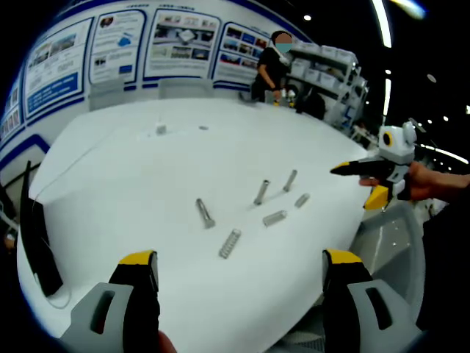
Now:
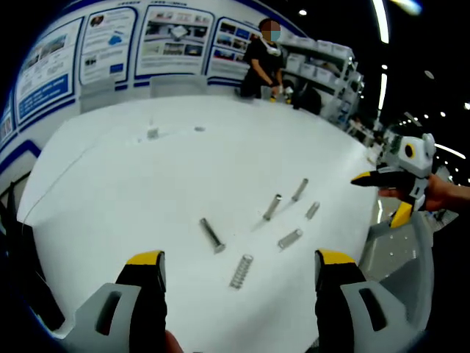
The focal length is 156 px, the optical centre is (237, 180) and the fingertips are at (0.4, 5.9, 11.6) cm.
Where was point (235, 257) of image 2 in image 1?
[225, 231]
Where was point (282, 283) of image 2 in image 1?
[265, 253]
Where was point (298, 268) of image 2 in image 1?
[281, 242]
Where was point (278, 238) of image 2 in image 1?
[263, 216]
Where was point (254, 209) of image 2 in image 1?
[247, 196]
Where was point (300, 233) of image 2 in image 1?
[285, 214]
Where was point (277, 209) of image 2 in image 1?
[266, 194]
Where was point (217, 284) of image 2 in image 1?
[206, 254]
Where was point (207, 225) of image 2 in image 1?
[201, 205]
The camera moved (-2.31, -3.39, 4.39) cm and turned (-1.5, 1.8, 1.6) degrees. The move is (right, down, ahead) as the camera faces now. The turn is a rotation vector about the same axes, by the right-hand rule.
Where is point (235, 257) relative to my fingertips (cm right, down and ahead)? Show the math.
Same point in image 1: (225, 231)
Lens distortion: too large to triangulate
Depth by eye ≈ 21.1 cm
Right of the camera ≈ -0.3 cm
Down from the camera ≈ 11.4 cm
From the fingertips = (right, down, depth) − fingertips = (-0.3, 11.4, 21.1) − (0.4, 5.9, 11.6) = (-0.7, 5.5, 9.5) cm
Would closing now pinch that exact spot? no
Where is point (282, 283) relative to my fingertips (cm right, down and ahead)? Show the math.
Same point in image 1: (265, 253)
Lens distortion: too large to triangulate
Depth by eye ≈ 18.8 cm
Right of the camera ≈ 6.7 cm
Down from the camera ≈ 15.3 cm
From the fingertips = (right, down, depth) − fingertips = (6.7, 15.3, 18.8) − (0.4, 5.9, 11.6) = (6.3, 9.4, 7.2) cm
Would closing now pinch that exact spot? no
